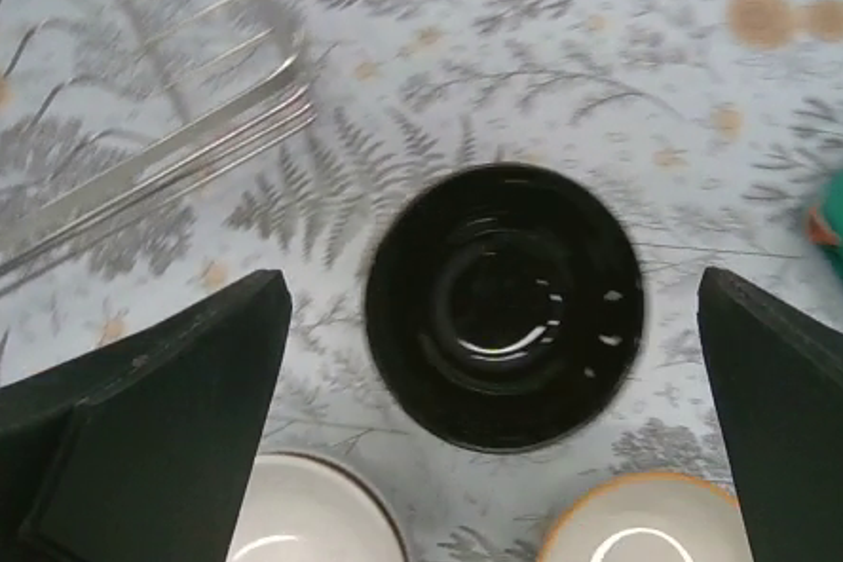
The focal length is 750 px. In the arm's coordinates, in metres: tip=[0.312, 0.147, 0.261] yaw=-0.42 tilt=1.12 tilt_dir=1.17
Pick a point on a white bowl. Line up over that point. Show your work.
White bowl: at (646, 559)
Going straight down, the gripper lands at: (509, 338)
Offset right in the picture ≈ 0.067 m
Offset up in the picture ≈ -0.105 m
Picture right, in the arm's axes = (cos(yaw), sin(yaw)) = (cos(-0.42), sin(-0.42)) = (0.913, -0.408)
Picture up, in the arm's axes = (-sin(yaw), cos(yaw)) = (0.408, 0.913)
Move = offset right * picture right + offset up * picture up = 0.067 * (0.913, -0.408) + (-0.105) * (0.408, 0.913) = (0.018, -0.123) m
Goal = tip + move = (0.312, 0.147) + (0.018, -0.123) = (0.330, 0.024) m
Length of the move = sqrt(0.018^2 + (-0.123)^2) = 0.124 m
Lined up already (within 0.02 m)? 0.124 >= 0.02, so no
